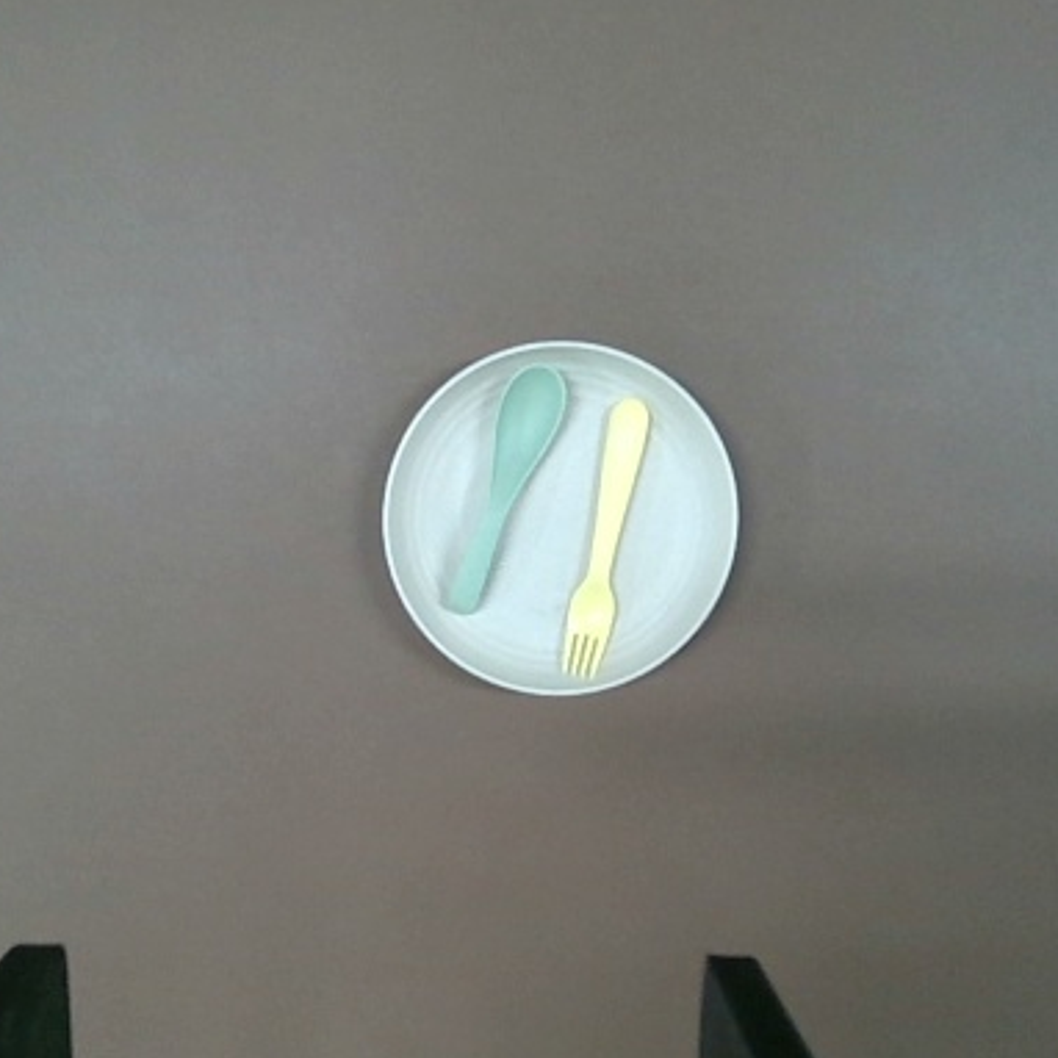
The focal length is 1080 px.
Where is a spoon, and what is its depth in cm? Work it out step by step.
Location: (530, 419)
Edge pixels: (464, 614), (545, 370)
Apparent span = √((545 − 464)² + (614 − 370)²) = 257 px
Physical span ≈ 14.8 cm
Distance = focal length × physical span ÷ apparent span = 1080 × 14.8 ÷ 257 = 62.2 cm
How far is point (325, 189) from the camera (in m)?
0.608
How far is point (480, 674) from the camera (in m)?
0.630
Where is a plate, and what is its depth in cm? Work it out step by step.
Location: (677, 555)
Edge pixels: (383, 517), (738, 517)
Apparent span = 738 − 383 = 355 px
Physical span ≈ 20.3 cm
Distance = focal length × physical span ÷ apparent span = 1080 × 20.3 ÷ 355 = 61.8 cm
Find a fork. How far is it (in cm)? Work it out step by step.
Location: (627, 425)
Edge pixels: (579, 677), (634, 400)
Apparent span = √((634 − 579)² + (677 − 400)²) = 282 px
Physical span ≈ 16.3 cm
Distance = focal length × physical span ÷ apparent span = 1080 × 16.3 ÷ 282 = 62.4 cm
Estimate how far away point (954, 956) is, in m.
0.658
